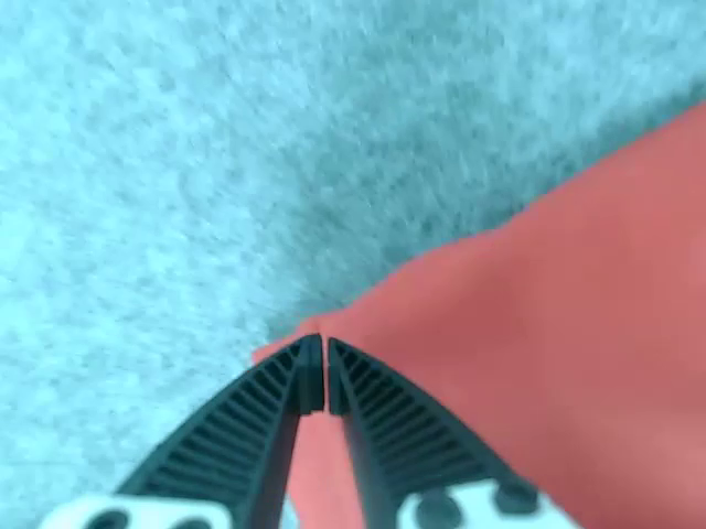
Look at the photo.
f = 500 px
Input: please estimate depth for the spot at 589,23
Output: 15.2 centimetres.
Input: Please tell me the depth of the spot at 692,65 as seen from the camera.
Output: 14.8 centimetres.
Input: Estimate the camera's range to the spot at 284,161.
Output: 16.9 centimetres.
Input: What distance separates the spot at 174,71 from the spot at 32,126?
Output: 5.9 centimetres.
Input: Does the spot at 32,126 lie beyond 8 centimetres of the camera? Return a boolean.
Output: True
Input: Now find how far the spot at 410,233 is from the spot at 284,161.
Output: 4.9 centimetres.
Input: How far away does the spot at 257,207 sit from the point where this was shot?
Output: 17.1 centimetres.
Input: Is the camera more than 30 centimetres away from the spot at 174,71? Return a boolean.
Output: False
